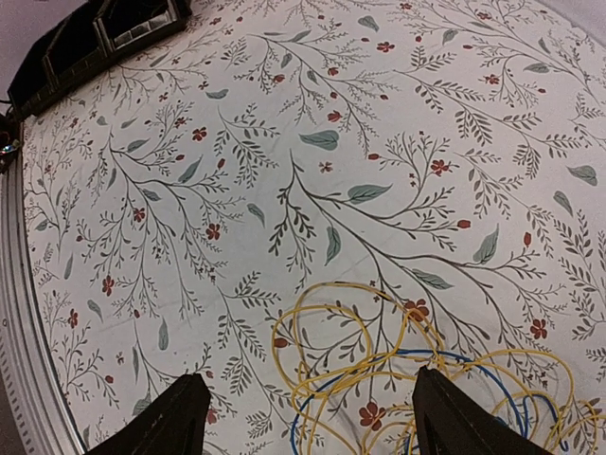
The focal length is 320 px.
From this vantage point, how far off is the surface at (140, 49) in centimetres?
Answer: 38.2
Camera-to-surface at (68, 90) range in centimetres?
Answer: 40.2
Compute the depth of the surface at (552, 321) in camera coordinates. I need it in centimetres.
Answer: 16.9
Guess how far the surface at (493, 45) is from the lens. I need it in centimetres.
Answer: 25.1
